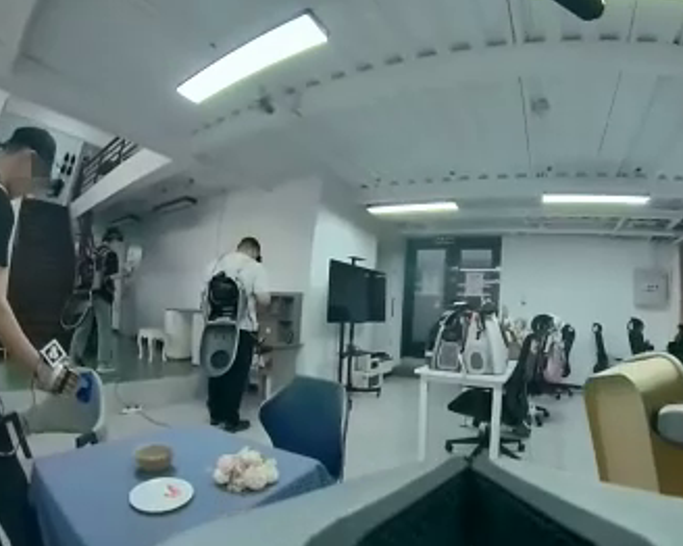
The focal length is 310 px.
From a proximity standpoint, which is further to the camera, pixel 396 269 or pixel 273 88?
pixel 396 269

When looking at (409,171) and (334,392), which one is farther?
(409,171)

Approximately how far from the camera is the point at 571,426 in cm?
237.1

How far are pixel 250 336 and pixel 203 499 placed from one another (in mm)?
2256

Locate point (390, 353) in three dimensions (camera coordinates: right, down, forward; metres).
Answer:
(0.735, 1.278, 4.929)

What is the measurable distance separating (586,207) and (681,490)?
14.506 ft

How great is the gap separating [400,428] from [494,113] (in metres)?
2.979

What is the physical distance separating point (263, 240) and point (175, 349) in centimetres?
197.9

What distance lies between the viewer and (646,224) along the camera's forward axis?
3.030 metres

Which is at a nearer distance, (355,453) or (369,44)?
(369,44)

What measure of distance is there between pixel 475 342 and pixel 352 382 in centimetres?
261.7

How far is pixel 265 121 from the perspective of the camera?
2842 mm

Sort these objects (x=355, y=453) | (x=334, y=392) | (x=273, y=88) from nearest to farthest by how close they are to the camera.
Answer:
(x=334, y=392)
(x=355, y=453)
(x=273, y=88)

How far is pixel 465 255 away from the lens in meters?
4.553

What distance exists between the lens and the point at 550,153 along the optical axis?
2624mm

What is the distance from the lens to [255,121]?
291.8 cm

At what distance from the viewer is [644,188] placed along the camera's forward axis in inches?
94.54

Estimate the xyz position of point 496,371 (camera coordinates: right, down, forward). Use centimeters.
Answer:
(89.5, 59.8, 165.6)

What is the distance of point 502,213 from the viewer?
3897 mm

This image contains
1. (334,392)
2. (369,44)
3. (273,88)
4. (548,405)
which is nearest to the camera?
(334,392)

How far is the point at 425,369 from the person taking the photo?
1920 mm

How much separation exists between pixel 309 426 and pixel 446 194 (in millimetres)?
3395

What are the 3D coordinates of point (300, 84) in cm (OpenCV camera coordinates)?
(-40.7, -152.4, 253.0)
